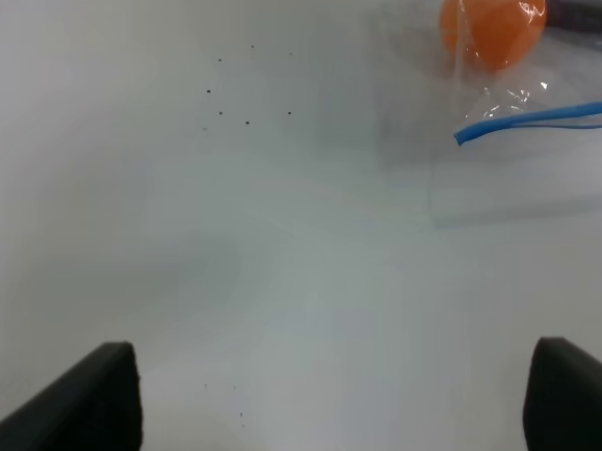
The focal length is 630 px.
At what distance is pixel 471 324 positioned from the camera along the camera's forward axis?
1.194 feet

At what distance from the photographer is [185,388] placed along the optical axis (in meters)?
0.355

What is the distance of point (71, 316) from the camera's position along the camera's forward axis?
15.08 inches

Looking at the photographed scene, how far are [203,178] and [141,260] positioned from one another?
0.222 feet

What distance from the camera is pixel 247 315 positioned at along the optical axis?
0.376 meters

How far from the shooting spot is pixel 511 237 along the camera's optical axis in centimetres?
39.4

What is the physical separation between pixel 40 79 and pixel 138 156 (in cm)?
10.6

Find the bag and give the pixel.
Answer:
(519, 82)

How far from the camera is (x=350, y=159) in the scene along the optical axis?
0.427 metres

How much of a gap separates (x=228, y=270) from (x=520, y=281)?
0.176 meters

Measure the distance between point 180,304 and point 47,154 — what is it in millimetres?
148

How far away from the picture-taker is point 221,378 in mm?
356

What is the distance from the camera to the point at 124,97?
45.5 centimetres

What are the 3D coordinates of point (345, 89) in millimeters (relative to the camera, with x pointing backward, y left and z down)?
(-450, -32, -97)

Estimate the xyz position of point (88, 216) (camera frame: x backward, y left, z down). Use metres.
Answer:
(-0.413, 0.137, -0.006)
